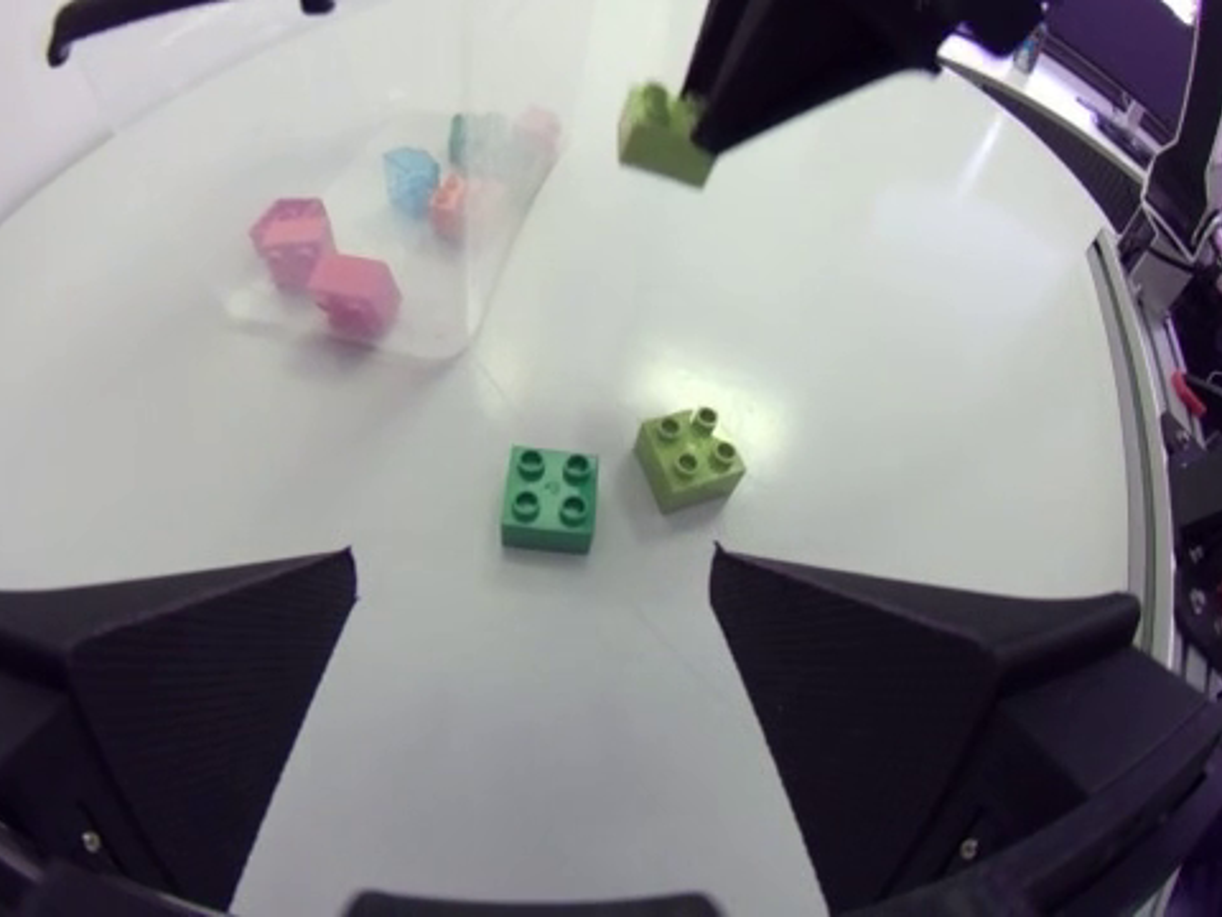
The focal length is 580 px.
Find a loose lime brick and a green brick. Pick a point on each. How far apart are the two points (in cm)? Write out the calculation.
Loose lime brick: pixel (691, 459), depth ≈ 20.4 cm
Green brick: pixel (553, 495), depth ≈ 19.8 cm
Difference across the image ≈ 5.2 cm
Depth difference = 20.4 - 19.8 = 0.6 cm
Total distance = √(difference across the image² + depth difference²) = √(5.2² + 0.6²) = 5.2 cm
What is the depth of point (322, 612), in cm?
9.0
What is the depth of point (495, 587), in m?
0.197
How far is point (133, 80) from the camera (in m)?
0.169
